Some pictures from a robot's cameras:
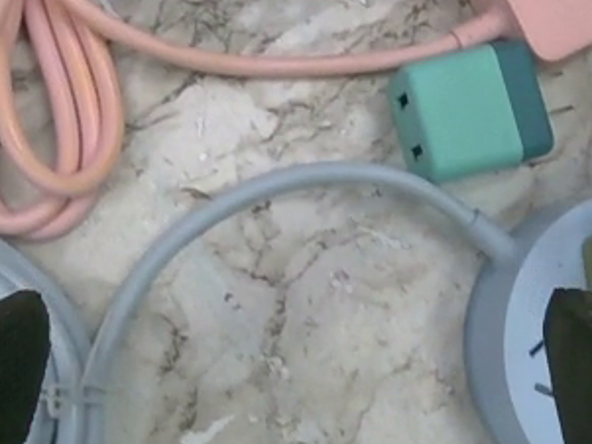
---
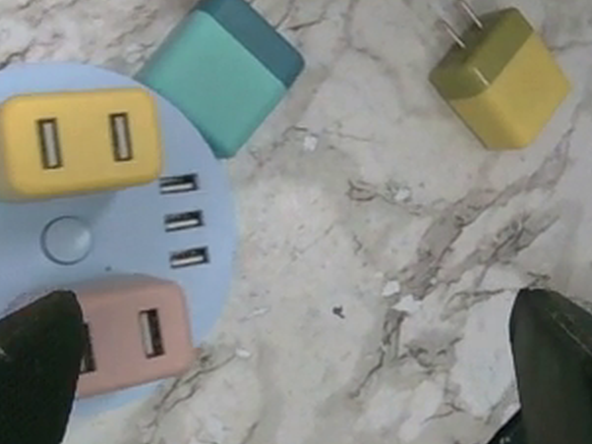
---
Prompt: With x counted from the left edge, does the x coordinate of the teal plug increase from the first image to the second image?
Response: no

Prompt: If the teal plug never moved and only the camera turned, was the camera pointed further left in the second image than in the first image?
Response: no

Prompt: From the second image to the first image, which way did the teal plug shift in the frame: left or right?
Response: right

